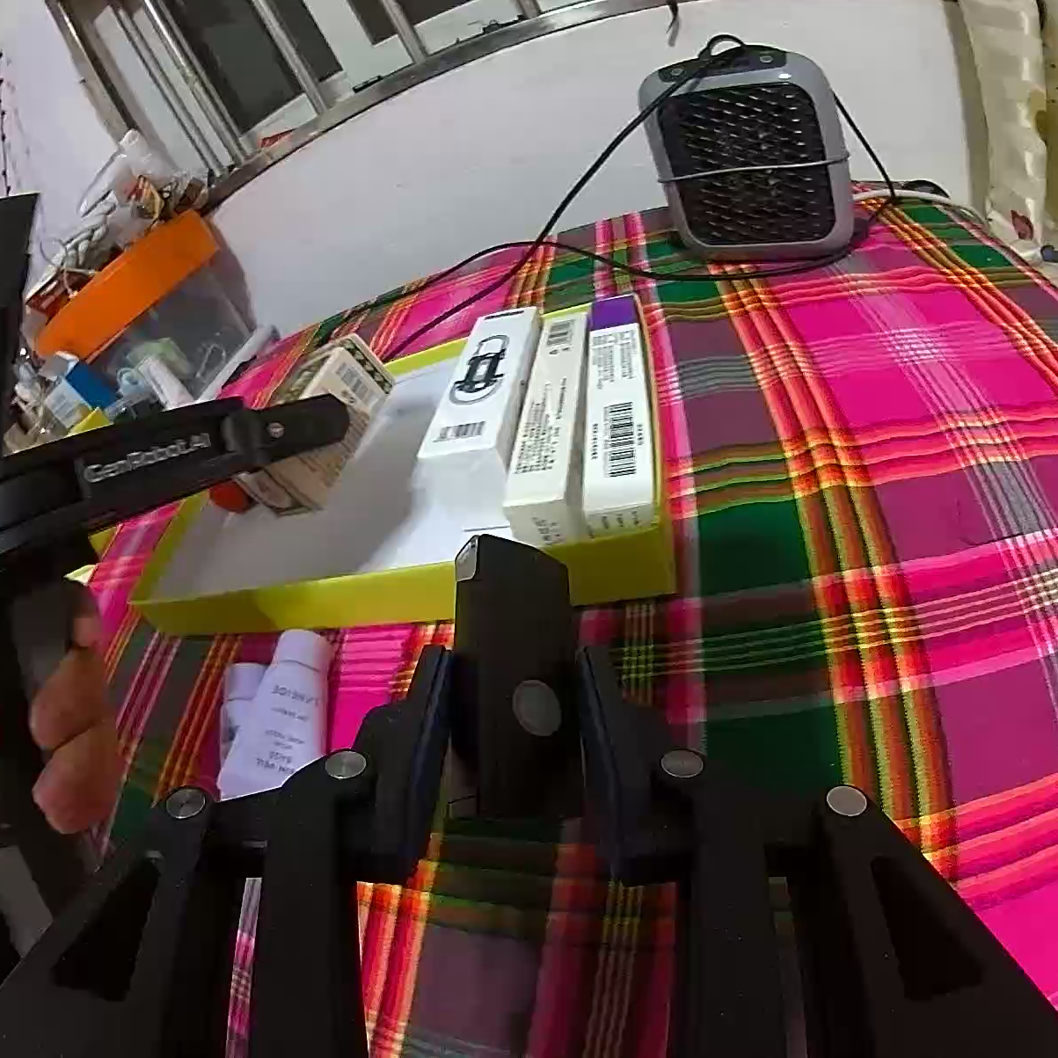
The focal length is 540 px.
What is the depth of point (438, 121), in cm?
51.2
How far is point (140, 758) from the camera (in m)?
0.213
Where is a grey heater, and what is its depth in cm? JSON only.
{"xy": [746, 142], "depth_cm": 23.1}
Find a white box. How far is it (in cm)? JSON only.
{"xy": [619, 460], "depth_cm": 16.5}
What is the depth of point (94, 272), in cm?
45.9
